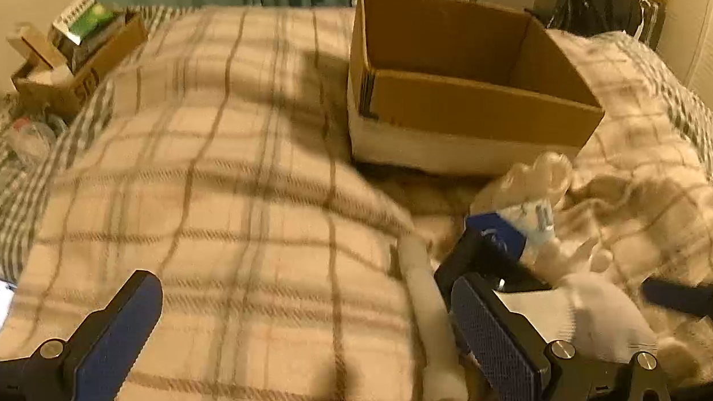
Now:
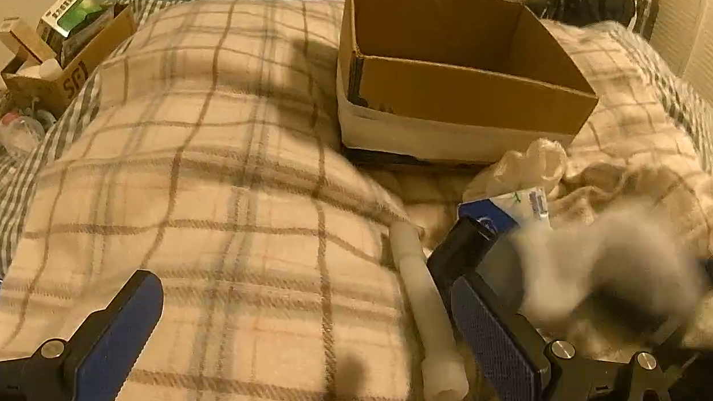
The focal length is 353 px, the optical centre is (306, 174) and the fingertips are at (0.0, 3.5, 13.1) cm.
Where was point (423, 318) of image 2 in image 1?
[428, 328]
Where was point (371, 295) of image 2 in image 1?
[379, 305]
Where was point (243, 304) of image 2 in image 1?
[256, 313]
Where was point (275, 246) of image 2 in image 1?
[287, 256]
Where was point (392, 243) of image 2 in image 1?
[399, 255]
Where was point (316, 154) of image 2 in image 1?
[327, 166]
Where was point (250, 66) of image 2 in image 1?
[262, 77]
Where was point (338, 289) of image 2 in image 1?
[348, 299]
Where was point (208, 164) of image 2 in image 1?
[222, 175]
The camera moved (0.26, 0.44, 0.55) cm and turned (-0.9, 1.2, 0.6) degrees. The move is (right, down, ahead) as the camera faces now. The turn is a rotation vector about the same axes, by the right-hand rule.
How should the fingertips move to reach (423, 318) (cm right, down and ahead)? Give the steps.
In image 1: (428, 328)
Lens distortion: too large to triangulate
Depth ≈ 15.9 cm
Right of the camera ≈ 5.9 cm
Down from the camera ≈ 7.2 cm
From the fingertips = (right, down, depth) - fingertips = (5.9, 7.2, 15.9) - (0.0, 3.5, 13.1) = (5.9, 3.7, 2.8) cm
Between the fingers? no
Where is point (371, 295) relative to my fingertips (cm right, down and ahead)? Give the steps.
In image 1: (379, 305)
Lens distortion: small
Corrected for the turn = (379, 305) rotated by (0.9, -1.2, -0.6) degrees = (372, 297)
Disparity in y = 297 - 295 = 2 px, too small to triangulate
Depth ≈ 16.9 cm
Right of the camera ≈ 3.3 cm
Down from the camera ≈ 6.1 cm
From the fingertips = (right, down, depth) - fingertips = (3.3, 6.1, 16.9) - (0.0, 3.5, 13.1) = (3.3, 2.6, 3.8) cm
Between the fingers? no
